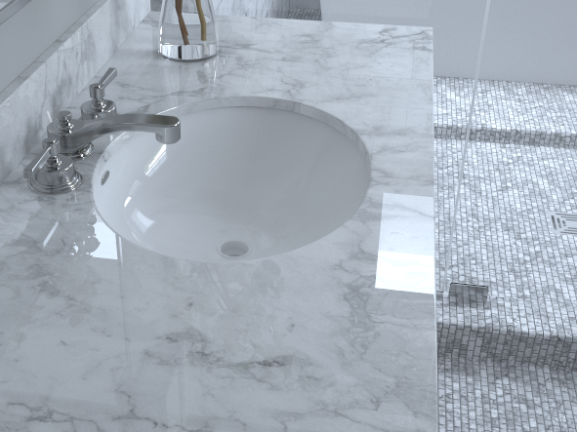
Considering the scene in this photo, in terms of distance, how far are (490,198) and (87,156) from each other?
3.14 metres

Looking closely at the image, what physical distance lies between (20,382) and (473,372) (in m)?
1.58

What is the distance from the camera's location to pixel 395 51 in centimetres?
174

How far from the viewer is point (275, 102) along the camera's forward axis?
1.53 m

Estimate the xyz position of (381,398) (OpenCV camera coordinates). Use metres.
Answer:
(0.09, 0.18, 0.88)

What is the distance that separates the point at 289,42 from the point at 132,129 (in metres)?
0.59

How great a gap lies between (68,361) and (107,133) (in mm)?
469

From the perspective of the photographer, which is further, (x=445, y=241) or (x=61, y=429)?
(x=445, y=241)

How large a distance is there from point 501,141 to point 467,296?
2337 millimetres

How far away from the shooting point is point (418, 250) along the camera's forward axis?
1122 mm

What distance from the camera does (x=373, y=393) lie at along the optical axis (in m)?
0.89

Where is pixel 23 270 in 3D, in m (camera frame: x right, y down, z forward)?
(-0.33, 0.07, 1.05)

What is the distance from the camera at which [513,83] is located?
4828 mm

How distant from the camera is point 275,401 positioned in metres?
0.87

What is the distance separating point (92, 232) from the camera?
1130 mm

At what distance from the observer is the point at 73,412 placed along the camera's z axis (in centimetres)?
84

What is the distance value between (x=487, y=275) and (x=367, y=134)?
2.64 metres

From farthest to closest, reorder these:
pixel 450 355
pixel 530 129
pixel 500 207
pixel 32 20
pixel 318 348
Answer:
pixel 530 129, pixel 500 207, pixel 450 355, pixel 32 20, pixel 318 348

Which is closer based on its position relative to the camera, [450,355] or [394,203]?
[394,203]

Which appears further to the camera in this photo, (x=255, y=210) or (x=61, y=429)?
(x=255, y=210)

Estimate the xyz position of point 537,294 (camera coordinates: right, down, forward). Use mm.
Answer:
(1067, 341, 3814)

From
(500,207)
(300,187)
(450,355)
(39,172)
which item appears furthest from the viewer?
(500,207)

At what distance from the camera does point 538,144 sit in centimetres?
446
